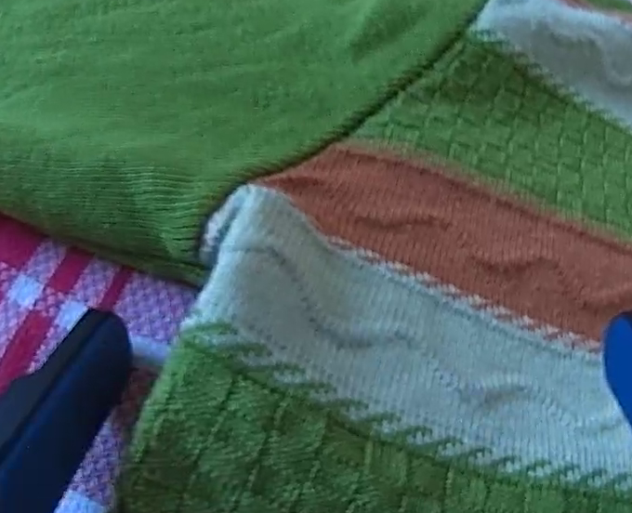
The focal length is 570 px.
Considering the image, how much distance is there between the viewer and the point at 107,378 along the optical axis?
0.103 meters

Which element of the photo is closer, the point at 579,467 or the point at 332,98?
the point at 579,467

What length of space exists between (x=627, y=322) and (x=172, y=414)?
8.5cm

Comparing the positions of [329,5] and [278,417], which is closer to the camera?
[278,417]

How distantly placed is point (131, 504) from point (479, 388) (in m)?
0.071

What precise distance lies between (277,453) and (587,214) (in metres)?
0.105

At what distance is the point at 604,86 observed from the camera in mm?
168

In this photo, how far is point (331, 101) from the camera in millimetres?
149

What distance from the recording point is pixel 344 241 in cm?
12.6

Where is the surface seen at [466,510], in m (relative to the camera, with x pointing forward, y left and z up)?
(0.096, -0.026, -0.048)

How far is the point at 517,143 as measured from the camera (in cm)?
15.4

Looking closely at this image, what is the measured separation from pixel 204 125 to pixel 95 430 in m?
0.080

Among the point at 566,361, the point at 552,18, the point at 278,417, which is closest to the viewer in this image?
the point at 278,417

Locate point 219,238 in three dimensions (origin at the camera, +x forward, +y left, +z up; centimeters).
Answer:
(11.5, 2.0, 0.3)

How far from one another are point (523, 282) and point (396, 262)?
3.2 centimetres

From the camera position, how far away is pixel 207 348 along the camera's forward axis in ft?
0.320

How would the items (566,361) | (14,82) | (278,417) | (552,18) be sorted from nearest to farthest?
(278,417) → (566,361) → (14,82) → (552,18)

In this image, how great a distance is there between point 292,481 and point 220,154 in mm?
77

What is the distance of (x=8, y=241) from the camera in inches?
4.85

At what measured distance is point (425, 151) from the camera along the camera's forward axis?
5.68 inches

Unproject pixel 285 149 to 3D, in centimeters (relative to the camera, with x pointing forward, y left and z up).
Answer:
(13.8, 0.8, 2.6)

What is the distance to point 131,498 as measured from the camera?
8.6cm

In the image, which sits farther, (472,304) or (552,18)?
(552,18)
